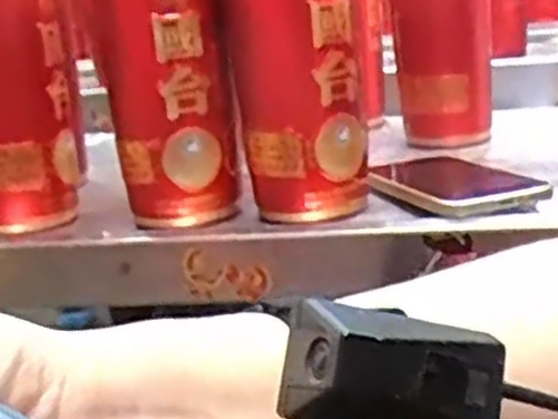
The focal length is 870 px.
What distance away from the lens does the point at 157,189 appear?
56.9cm

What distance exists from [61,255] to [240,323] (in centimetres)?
29.9

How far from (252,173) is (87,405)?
0.351m

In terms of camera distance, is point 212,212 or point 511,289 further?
point 212,212

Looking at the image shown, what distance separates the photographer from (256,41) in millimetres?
570

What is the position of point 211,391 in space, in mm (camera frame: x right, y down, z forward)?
(-20, 53, 258)

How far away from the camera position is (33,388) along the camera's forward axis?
0.232m

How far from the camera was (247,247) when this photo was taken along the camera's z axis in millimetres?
520

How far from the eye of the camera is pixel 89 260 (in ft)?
1.791

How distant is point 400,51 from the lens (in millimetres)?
727

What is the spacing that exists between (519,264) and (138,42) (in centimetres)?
33.1

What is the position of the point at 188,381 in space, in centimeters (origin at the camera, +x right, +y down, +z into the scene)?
(-2.6, 5.0, 25.8)

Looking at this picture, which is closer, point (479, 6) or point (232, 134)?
point (232, 134)

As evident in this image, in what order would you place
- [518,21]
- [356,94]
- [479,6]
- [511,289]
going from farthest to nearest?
1. [518,21]
2. [479,6]
3. [356,94]
4. [511,289]

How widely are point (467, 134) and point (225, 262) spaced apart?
299mm

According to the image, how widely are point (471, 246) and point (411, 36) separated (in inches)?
11.41

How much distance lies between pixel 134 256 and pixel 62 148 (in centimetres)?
12.0

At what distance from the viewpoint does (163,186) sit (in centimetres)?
56.9

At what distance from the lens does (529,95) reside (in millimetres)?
944

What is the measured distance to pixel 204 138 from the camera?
1.850 feet

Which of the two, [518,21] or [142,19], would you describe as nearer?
[142,19]

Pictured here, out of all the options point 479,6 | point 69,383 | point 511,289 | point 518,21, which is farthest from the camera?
point 518,21

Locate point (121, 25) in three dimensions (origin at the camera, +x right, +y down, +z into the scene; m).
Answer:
(-0.101, -0.119, 0.566)
